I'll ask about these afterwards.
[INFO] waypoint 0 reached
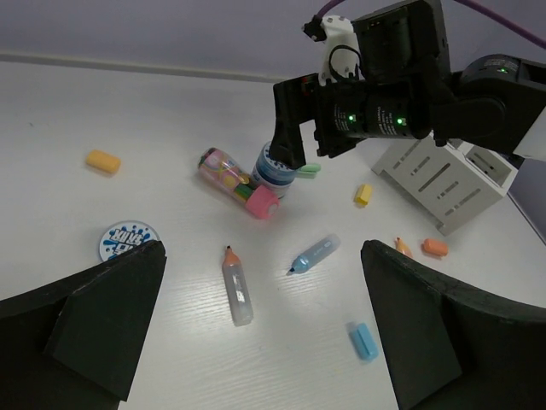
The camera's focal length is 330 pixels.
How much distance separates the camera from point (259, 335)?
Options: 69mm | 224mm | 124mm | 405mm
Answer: 405mm
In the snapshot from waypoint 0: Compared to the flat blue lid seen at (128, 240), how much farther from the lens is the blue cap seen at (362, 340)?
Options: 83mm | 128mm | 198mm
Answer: 83mm
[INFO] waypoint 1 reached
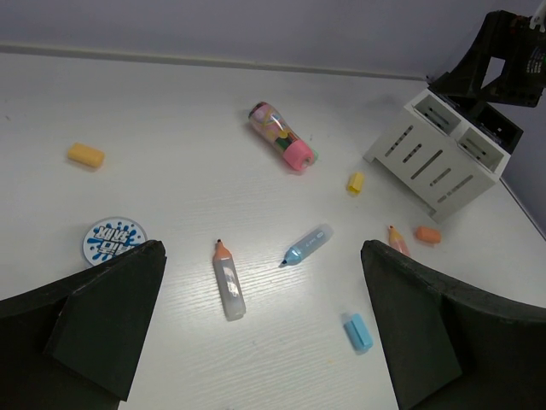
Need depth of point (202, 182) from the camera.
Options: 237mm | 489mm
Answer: 489mm
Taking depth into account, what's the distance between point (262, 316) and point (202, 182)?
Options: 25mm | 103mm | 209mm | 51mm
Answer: 209mm
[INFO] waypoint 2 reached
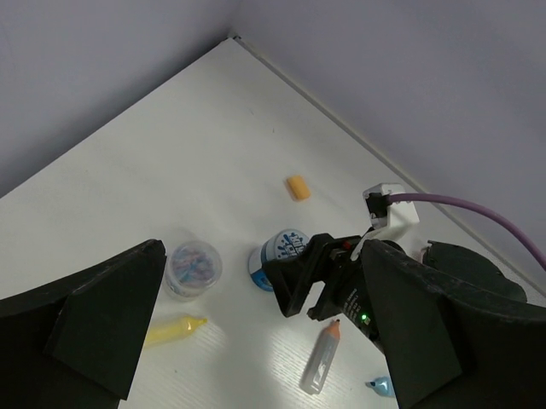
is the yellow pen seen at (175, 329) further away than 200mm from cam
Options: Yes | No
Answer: Yes
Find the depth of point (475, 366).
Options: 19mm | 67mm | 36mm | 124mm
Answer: 67mm
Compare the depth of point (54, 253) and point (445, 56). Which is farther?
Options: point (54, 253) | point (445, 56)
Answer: point (445, 56)
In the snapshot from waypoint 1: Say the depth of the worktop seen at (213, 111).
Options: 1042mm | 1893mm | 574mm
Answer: 574mm
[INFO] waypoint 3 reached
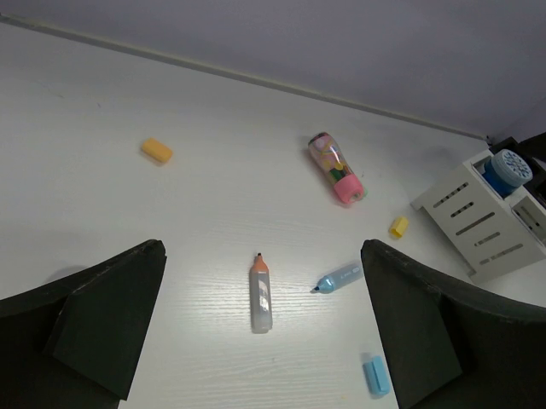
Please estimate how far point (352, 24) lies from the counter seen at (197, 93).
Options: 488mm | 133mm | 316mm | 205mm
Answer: 316mm
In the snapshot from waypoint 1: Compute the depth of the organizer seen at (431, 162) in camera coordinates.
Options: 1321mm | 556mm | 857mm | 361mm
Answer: 556mm
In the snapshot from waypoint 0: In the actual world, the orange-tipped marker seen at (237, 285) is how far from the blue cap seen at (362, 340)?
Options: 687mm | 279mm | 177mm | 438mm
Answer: 177mm
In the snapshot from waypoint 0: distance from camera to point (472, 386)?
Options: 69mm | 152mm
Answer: 69mm
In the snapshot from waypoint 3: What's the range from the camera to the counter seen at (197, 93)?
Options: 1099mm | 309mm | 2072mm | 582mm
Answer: 582mm
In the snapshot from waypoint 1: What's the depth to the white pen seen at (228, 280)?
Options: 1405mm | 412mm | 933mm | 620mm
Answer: 412mm
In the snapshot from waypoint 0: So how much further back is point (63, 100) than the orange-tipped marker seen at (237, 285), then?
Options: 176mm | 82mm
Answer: 82mm
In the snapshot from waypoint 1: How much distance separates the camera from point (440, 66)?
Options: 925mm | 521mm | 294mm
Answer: 925mm
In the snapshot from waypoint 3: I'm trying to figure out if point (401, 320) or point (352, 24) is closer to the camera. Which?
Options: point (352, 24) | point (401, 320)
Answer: point (401, 320)
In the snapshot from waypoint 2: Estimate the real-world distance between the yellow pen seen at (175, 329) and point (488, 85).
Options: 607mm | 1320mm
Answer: 607mm
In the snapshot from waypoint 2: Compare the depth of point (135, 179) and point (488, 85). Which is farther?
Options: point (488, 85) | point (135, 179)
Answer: point (488, 85)
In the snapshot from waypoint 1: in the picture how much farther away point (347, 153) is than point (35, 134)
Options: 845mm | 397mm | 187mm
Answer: 187mm
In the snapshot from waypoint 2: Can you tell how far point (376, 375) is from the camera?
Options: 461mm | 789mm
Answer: 461mm
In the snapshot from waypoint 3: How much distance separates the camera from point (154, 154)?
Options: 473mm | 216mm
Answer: 473mm
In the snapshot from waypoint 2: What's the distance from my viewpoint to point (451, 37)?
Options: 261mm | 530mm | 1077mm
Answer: 530mm
